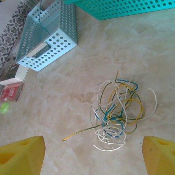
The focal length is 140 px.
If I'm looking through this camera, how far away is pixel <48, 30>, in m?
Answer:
~0.619 metres.
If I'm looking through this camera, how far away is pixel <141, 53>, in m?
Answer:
~0.287 metres.
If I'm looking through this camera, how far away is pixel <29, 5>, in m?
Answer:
~0.779 metres.
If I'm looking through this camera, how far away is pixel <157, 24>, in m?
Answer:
~0.290 metres.
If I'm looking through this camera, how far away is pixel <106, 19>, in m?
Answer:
~0.405 metres.
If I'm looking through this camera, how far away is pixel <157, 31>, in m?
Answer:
~0.284 metres.
